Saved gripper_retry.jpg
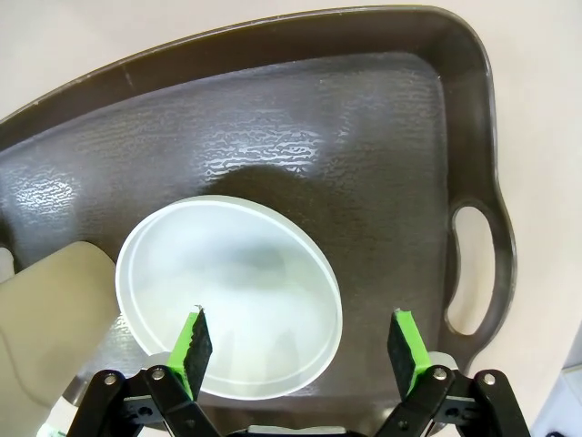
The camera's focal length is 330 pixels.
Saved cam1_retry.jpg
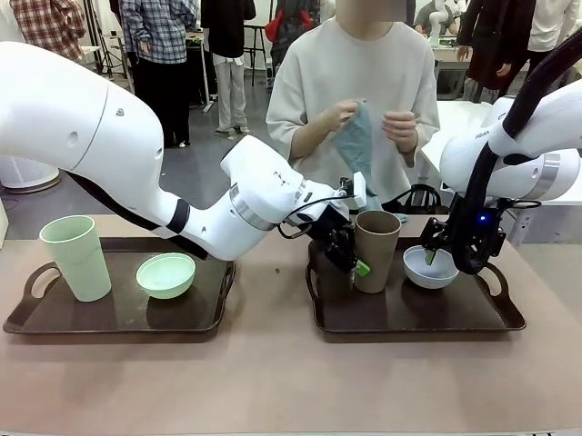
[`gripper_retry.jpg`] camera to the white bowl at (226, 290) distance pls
The depth of the white bowl at (226, 290) is 19.8 centimeters.
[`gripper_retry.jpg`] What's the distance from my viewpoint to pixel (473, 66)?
The camera sees pixel (473, 66) at a depth of 12.9 centimeters.
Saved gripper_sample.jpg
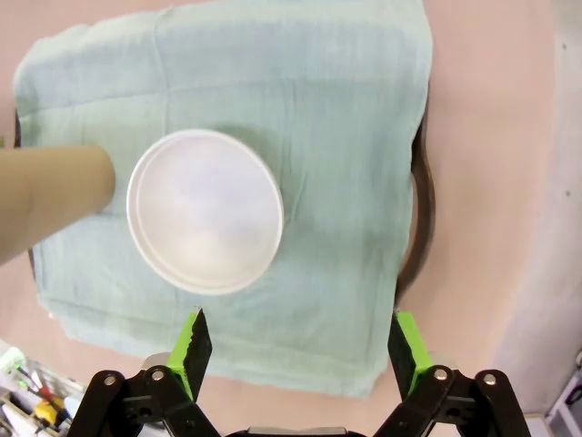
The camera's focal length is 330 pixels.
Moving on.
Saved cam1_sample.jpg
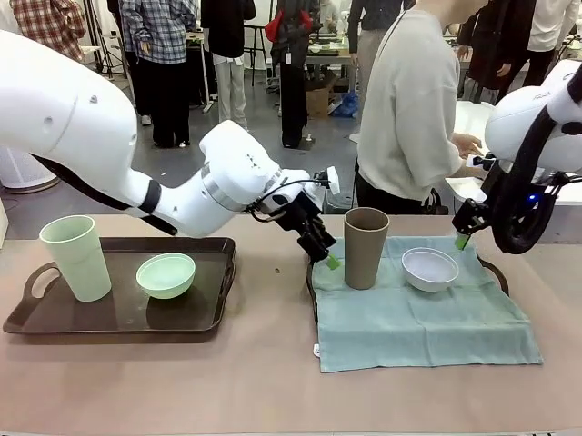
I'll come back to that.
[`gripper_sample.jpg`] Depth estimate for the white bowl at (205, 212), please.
The white bowl at (205, 212) has a depth from the camera of 26.0 centimeters.
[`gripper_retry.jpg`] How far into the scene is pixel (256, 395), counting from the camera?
Seen from the camera, pixel (256, 395) lies at a depth of 16.8 centimeters.
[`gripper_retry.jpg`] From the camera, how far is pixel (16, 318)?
The distance from the camera to pixel (16, 318) is 12.5 centimeters.
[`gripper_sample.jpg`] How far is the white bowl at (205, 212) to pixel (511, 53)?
Measured in 3D, the distance from the white bowl at (205, 212) to pixel (511, 53) is 28.3 centimeters.
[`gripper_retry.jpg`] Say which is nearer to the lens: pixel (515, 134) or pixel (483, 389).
Out of pixel (515, 134) and pixel (483, 389), closest to the camera is pixel (483, 389).
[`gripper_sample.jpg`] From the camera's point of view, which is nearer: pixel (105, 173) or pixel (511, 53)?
Out of pixel (105, 173) and pixel (511, 53), closest to the camera is pixel (511, 53).
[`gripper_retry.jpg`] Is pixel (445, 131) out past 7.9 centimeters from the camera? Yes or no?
yes
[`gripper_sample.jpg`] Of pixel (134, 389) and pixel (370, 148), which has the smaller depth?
Between pixel (134, 389) and pixel (370, 148), the one closer to the camera is pixel (134, 389).
